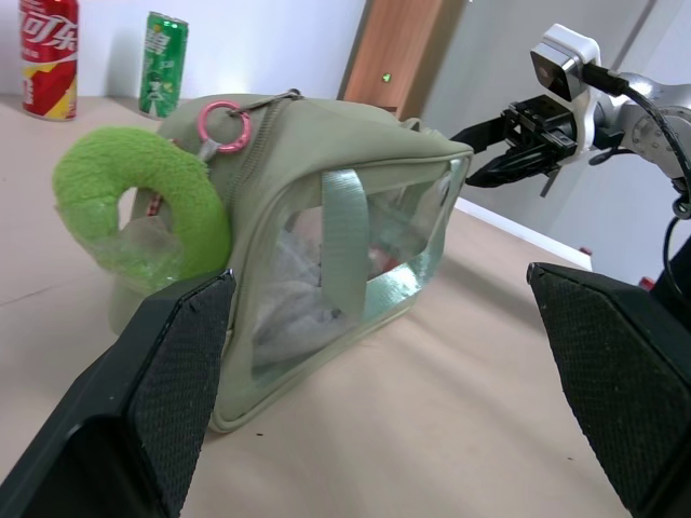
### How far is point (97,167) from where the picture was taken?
approximately 15.7cm

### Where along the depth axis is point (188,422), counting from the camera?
approximately 7.3cm

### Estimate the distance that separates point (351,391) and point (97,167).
approximately 19.4cm

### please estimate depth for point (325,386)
approximately 27.3cm

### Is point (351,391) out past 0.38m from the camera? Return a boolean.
false

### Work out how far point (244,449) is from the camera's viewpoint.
approximately 21.6cm

